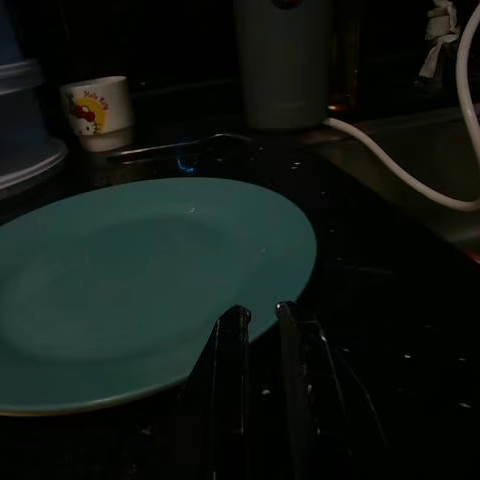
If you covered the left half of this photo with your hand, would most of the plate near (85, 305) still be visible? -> No.
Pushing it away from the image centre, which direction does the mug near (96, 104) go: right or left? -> Left.
